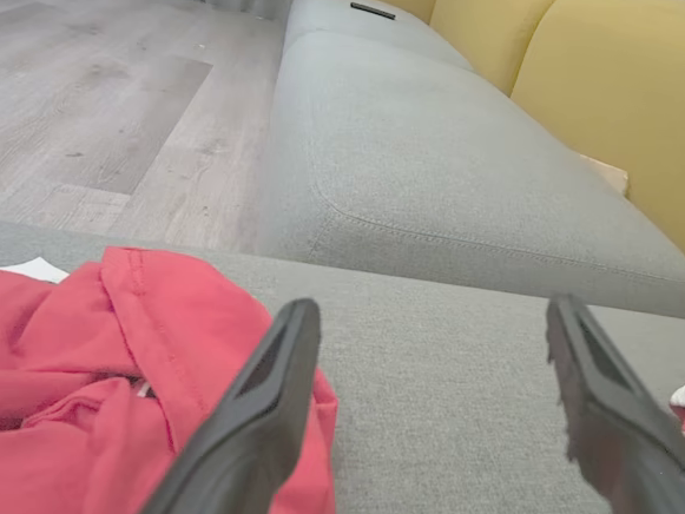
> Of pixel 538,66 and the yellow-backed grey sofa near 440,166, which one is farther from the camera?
pixel 538,66
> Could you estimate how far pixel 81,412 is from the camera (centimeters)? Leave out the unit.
18.9
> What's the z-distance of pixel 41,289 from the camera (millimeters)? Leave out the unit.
254
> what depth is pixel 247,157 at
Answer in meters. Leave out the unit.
1.541
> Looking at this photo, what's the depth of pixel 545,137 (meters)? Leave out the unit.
1.075
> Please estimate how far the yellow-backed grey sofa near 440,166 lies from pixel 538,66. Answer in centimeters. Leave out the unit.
92.0
